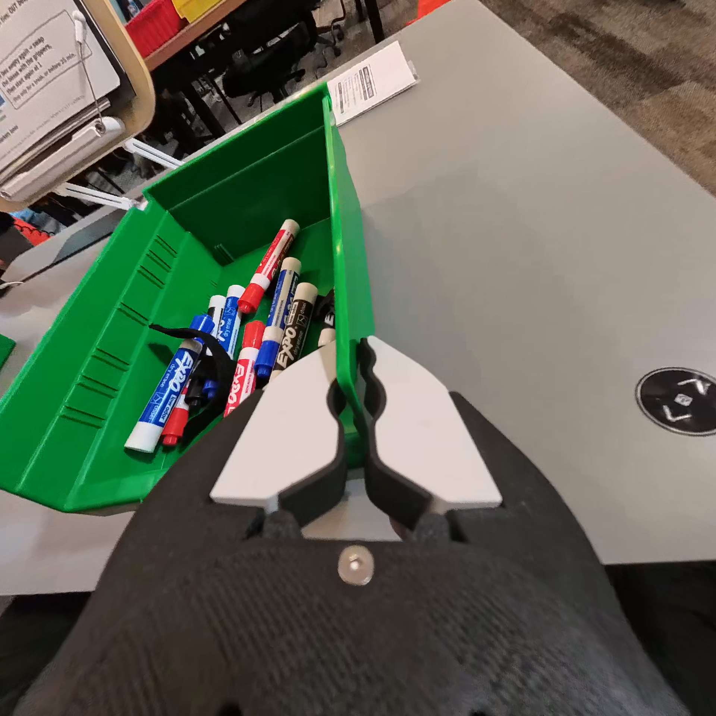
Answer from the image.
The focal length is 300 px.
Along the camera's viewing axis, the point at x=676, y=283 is 17.0 cm out.
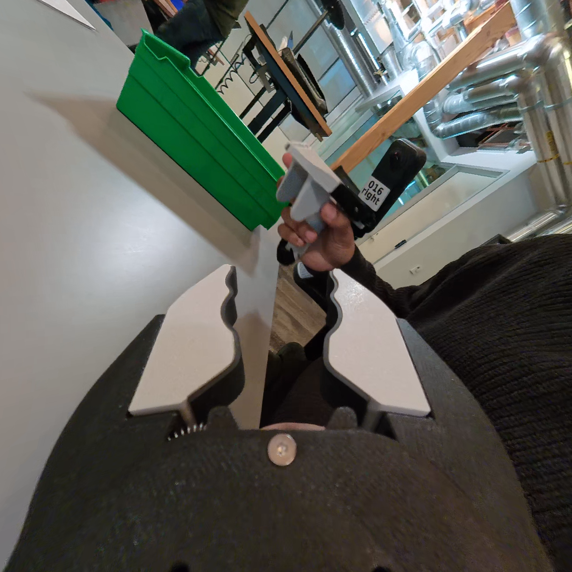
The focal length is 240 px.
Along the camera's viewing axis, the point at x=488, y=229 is 274.3 cm out.
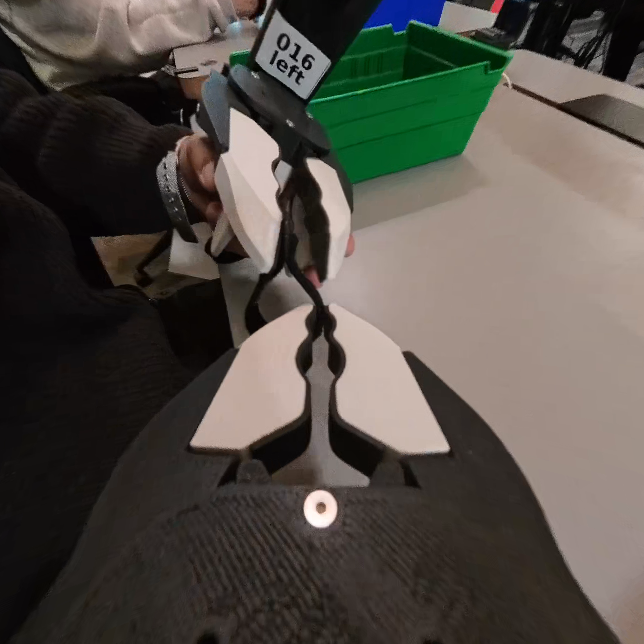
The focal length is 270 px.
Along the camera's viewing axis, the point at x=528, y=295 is 24.6 cm out.
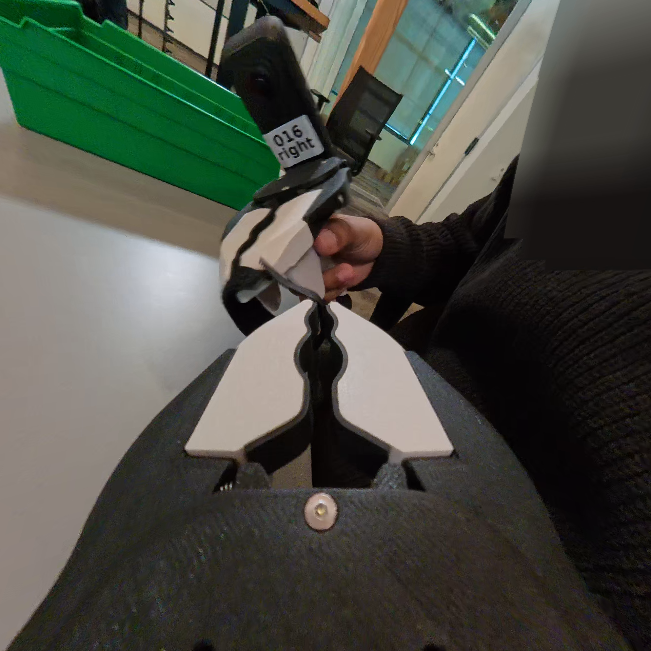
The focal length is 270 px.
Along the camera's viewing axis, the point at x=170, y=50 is 396.2 cm out.
